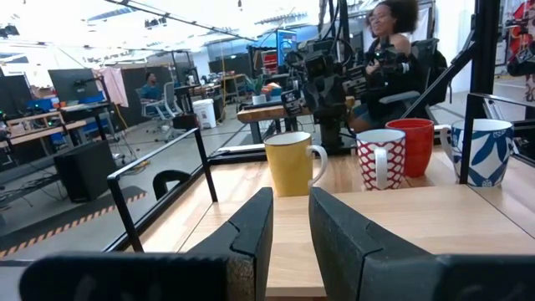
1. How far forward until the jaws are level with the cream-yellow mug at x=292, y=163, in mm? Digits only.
361
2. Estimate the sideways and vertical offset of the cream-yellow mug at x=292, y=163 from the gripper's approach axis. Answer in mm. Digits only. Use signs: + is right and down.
[30, 131]
